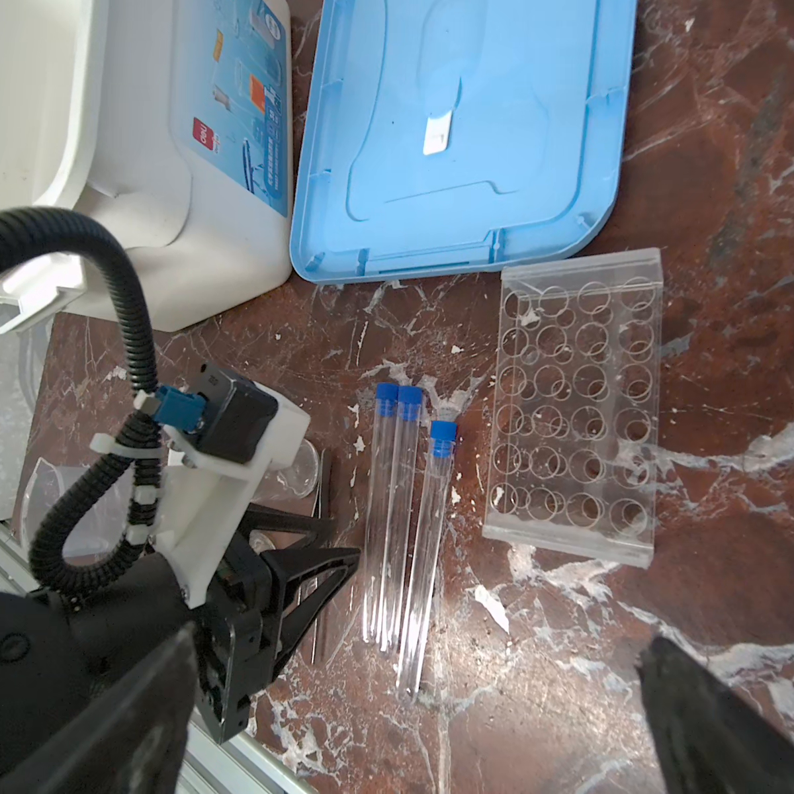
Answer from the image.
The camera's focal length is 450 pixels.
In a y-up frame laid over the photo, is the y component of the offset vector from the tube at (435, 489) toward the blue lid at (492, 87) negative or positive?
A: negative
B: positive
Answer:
B: positive
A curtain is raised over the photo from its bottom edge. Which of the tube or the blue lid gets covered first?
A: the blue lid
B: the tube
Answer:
B: the tube
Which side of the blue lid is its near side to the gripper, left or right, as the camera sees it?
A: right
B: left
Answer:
B: left
